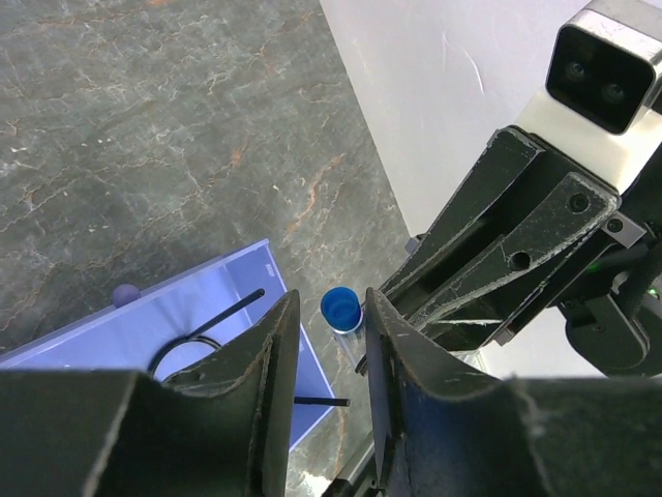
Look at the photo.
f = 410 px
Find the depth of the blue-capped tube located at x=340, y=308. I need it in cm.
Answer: About 13.5cm
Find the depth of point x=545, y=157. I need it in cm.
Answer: About 18.0cm
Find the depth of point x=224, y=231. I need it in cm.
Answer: About 41.0cm
